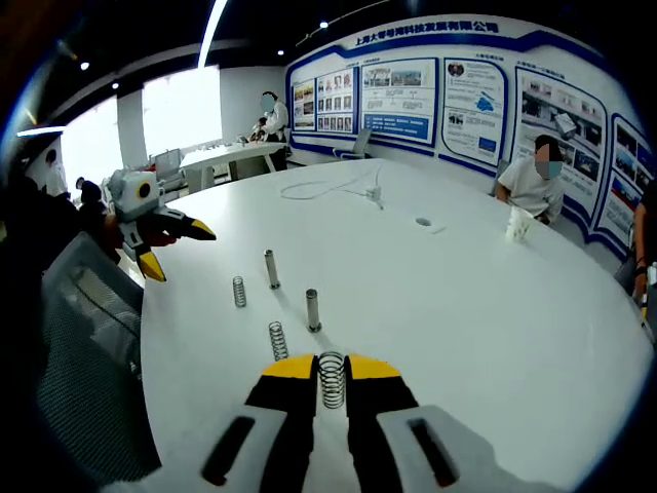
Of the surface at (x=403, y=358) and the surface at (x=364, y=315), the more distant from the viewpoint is the surface at (x=364, y=315).
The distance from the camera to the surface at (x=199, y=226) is 0.298 meters.
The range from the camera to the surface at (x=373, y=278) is 0.319 meters.
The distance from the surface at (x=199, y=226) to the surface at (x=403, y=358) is 0.344 meters.
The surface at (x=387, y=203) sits 0.576 meters from the camera.
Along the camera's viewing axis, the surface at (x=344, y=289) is 0.300 meters out.
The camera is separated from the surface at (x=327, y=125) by 3.231 meters.
